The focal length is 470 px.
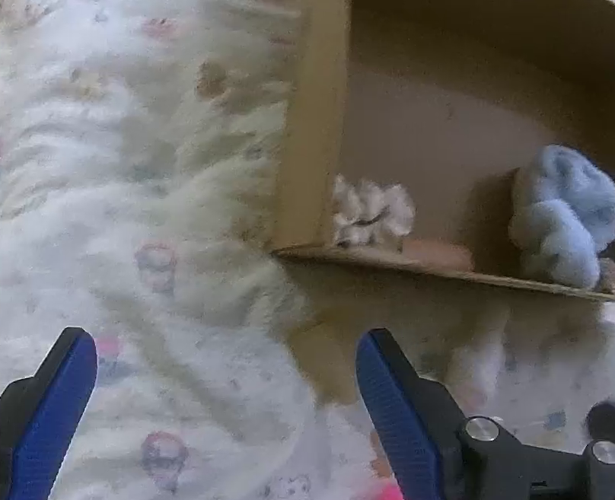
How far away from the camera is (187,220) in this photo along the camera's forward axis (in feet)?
0.783

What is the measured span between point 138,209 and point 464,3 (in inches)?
9.58

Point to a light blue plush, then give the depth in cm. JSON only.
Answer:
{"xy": [560, 218], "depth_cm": 24.6}

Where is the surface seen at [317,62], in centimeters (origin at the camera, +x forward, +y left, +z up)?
(20.9, -0.7, 8.8)

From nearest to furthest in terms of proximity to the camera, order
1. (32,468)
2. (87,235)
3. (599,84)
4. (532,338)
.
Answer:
(32,468), (87,235), (532,338), (599,84)

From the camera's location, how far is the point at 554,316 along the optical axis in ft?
0.972

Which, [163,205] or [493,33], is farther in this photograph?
[493,33]

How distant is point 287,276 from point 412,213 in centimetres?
8.4

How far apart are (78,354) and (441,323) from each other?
213 mm

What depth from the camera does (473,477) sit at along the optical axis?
7.1 centimetres

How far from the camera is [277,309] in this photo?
23.2 cm

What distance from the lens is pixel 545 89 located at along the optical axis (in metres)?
0.329

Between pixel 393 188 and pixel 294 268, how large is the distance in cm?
7.5

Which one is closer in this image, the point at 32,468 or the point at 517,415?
the point at 32,468

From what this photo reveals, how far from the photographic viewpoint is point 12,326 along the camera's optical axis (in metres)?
0.184

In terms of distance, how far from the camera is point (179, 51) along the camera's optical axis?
279 mm

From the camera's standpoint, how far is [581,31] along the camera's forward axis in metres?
0.266

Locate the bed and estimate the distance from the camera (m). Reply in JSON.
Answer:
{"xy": [111, 119], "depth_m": 0.248}

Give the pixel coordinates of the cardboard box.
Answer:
(317, 119)

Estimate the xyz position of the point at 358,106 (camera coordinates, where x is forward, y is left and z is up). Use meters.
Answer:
(0.284, -0.034, 0.089)
